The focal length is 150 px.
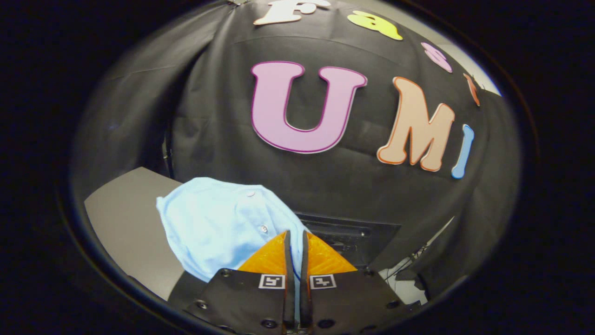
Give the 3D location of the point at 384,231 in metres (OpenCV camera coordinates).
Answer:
(0.207, 0.166, 0.316)

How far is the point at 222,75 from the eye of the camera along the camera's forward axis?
1.123 ft

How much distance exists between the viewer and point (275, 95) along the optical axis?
0.374 metres

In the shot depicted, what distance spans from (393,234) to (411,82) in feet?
1.714

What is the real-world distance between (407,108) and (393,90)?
7.5cm

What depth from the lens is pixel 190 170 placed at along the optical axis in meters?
0.500

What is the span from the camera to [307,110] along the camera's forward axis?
15.36 inches

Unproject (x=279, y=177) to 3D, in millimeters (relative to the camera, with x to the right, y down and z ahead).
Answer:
(-74, 15, 492)

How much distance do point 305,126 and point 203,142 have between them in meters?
0.362

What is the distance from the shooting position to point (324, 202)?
0.524 metres

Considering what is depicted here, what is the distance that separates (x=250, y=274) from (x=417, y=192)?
666 millimetres

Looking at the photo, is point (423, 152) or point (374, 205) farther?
point (374, 205)

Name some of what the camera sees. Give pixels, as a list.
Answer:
- light-blue shirt (218, 225)
- bench (125, 218)

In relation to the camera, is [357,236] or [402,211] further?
[402,211]

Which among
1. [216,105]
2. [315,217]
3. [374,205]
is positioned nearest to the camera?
[315,217]

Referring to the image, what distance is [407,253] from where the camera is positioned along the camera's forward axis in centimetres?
74.1

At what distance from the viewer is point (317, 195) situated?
512mm

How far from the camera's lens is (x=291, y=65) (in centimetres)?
32.7
